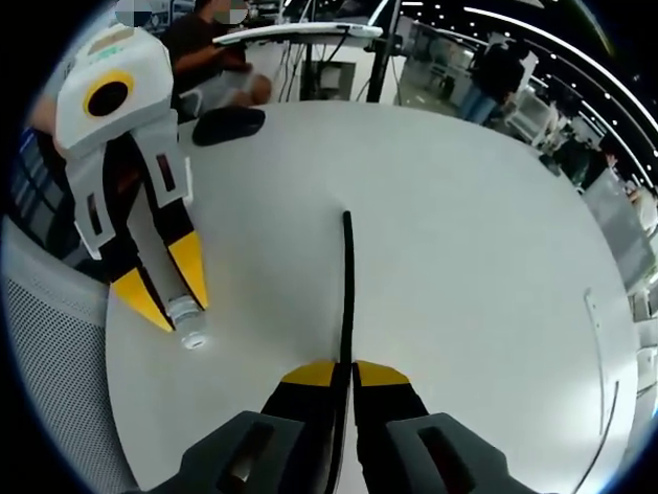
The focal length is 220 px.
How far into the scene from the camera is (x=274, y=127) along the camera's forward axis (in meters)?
0.26

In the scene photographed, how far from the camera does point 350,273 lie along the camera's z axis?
0.499ft

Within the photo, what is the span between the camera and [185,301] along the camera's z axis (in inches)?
4.59

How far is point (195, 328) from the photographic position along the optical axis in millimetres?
122

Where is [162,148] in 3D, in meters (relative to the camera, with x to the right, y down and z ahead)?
(-0.108, -0.065, 0.103)

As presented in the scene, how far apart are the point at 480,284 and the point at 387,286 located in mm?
90

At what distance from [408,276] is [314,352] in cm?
8.7

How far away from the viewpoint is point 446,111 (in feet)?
8.33

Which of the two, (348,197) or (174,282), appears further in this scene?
(348,197)

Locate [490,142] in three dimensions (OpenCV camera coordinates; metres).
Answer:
(0.350, -0.234, 0.352)

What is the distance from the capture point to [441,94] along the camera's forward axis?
2.98m

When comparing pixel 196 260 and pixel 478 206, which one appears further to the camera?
pixel 478 206

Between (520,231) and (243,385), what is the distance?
1.078 ft

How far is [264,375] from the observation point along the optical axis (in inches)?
4.41

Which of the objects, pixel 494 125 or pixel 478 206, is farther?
pixel 494 125

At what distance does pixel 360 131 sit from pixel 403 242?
0.18 metres

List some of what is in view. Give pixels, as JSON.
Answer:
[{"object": "black cable", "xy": [346, 273]}]

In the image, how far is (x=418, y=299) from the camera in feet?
0.48
